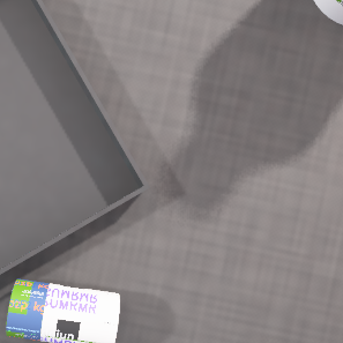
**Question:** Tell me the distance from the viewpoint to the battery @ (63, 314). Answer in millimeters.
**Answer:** Approx. 223 millimeters

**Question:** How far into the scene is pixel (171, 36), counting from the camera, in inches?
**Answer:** Approx. 11.2 inches

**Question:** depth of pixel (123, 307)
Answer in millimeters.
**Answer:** Approx. 261 millimeters

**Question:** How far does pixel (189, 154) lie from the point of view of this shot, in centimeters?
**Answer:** Approx. 28.0 centimeters

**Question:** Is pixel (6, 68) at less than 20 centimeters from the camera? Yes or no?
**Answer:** No

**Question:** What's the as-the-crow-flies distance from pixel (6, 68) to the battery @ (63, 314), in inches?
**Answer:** Approx. 6.0 inches

